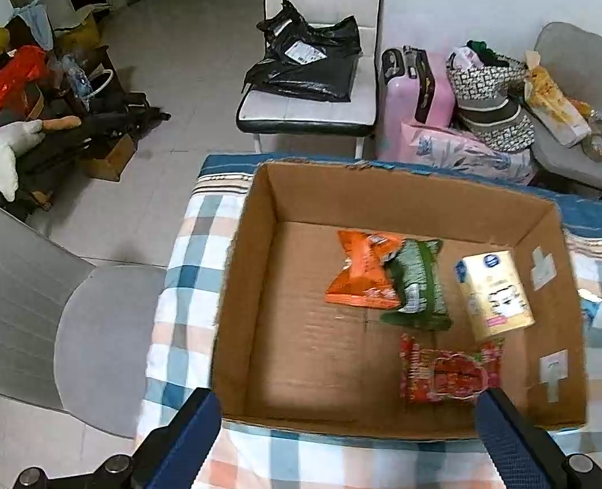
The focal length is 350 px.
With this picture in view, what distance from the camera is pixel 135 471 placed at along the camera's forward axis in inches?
2.62

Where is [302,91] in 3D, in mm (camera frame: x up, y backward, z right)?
(469, -999, -5)

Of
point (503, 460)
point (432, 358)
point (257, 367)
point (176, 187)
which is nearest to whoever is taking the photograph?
point (503, 460)

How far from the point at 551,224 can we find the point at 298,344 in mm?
306

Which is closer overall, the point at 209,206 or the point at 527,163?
the point at 209,206

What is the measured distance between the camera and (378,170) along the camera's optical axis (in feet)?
1.092

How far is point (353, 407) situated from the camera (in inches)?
12.30

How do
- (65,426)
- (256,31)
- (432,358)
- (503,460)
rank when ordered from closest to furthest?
(503,460)
(432,358)
(65,426)
(256,31)

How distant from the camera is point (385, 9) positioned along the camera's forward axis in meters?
0.988

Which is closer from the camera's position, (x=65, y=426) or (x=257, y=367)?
(x=257, y=367)

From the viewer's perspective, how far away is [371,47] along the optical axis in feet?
3.550

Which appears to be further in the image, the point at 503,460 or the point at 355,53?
the point at 355,53

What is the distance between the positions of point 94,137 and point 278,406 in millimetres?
1655

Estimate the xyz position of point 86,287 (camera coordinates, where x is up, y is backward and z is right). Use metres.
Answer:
(-0.086, -0.748, -0.536)

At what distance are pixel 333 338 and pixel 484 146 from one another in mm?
923

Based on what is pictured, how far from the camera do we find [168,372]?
0.358 metres

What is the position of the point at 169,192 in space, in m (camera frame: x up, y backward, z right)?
(0.233, -1.424, -0.565)

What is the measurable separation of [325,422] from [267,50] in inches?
44.66

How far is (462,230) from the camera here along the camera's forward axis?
386 millimetres

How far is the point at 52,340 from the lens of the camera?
680 mm

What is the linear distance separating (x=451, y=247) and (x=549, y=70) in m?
1.036

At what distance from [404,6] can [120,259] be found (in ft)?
4.576

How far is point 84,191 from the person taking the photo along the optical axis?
1.499m
